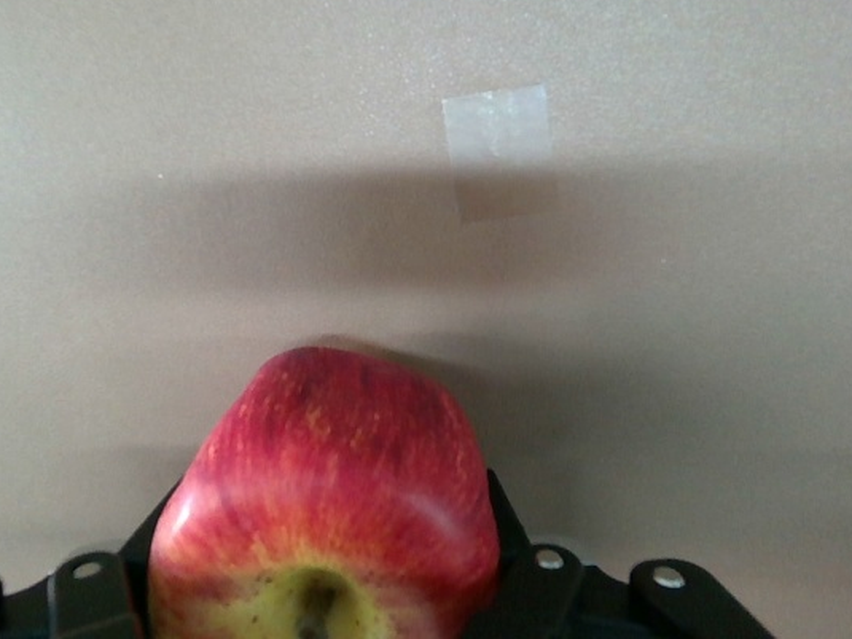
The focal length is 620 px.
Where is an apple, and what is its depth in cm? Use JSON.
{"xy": [330, 515], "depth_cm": 10.0}
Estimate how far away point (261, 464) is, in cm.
10.3
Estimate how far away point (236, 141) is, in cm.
15.0
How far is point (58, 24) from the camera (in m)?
0.150
